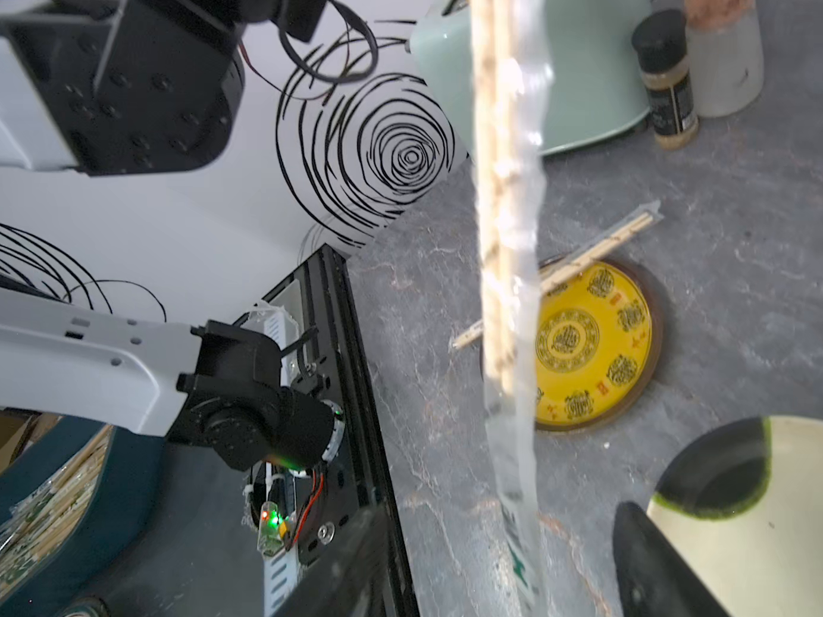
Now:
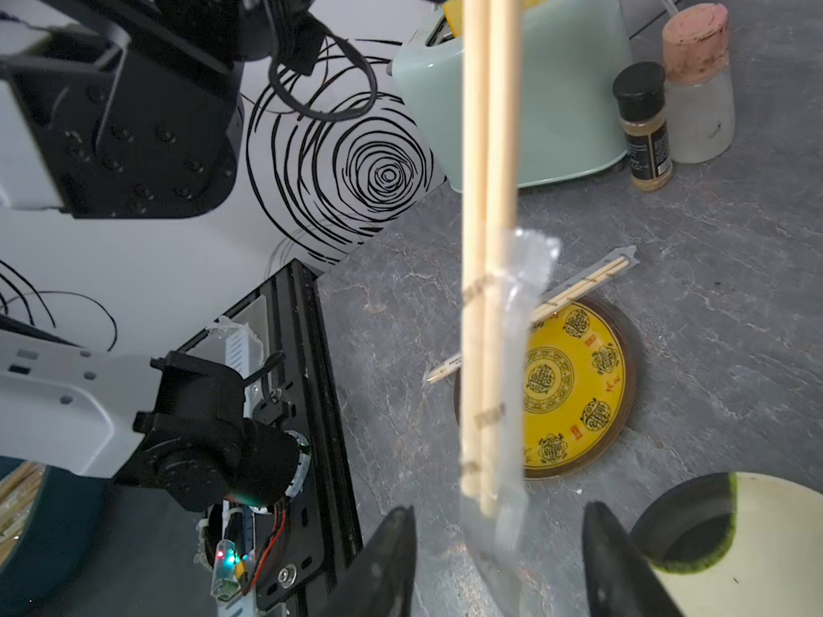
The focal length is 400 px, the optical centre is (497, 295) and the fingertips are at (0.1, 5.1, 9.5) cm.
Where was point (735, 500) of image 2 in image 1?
[769, 442]
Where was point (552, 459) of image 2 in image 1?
[578, 414]
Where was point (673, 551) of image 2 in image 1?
[704, 497]
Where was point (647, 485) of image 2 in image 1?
[676, 436]
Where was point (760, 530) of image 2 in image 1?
[797, 472]
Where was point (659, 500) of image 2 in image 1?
[688, 448]
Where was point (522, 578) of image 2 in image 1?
[550, 531]
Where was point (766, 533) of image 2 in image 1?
[805, 476]
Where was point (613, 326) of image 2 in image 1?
[638, 283]
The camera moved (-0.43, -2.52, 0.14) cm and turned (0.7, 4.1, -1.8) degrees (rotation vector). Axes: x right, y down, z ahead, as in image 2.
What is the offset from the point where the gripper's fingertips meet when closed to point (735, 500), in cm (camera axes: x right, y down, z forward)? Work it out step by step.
In image 1: (769, 442)
Lens distortion: small, but non-square pixels can throw off triangulation
Estimated depth ≈ 23.2 cm
Right of the camera ≈ 13.9 cm
Down from the camera ≈ 11.1 cm
Offset = (right, down, depth) - fingertips = (13.9, 11.1, 23.2) - (0.1, 5.1, 9.5) = (13.8, 6.0, 13.7) cm
Would the fingertips close on that exact spot? no
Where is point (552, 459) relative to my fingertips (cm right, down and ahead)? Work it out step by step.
In image 1: (578, 414)
Lens distortion: small, but non-square pixels can throw off triangulation
Estimated depth ≈ 29.2 cm
Right of the camera ≈ 4.0 cm
Down from the camera ≈ 11.2 cm
Offset = (right, down, depth) - fingertips = (4.0, 11.2, 29.2) - (0.1, 5.1, 9.5) = (3.9, 6.1, 19.7) cm
Would the fingertips close on that exact spot? no
